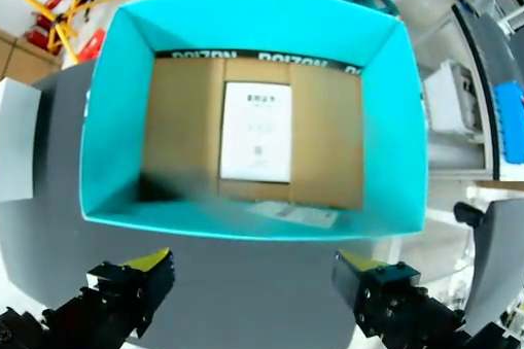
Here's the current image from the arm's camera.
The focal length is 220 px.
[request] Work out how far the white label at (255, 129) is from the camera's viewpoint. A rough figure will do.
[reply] 14 in
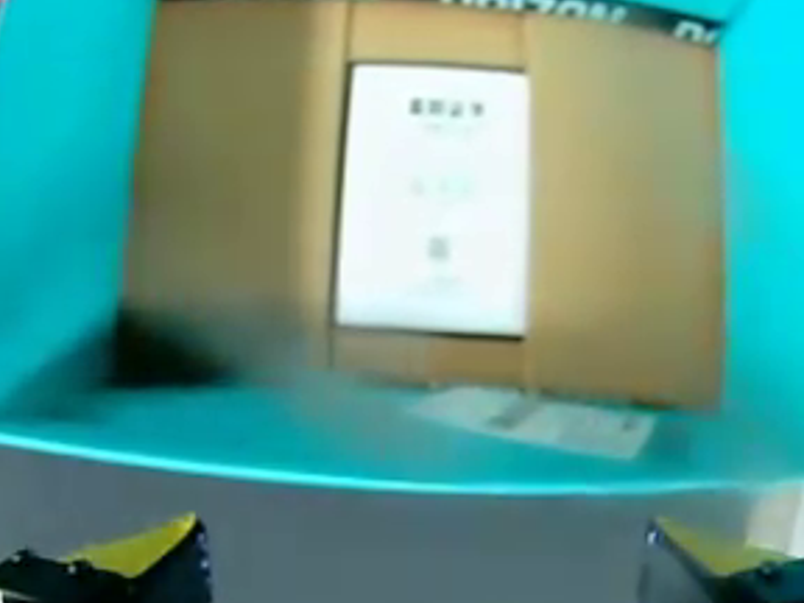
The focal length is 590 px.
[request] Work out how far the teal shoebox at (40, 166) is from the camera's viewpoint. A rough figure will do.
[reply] 9 in
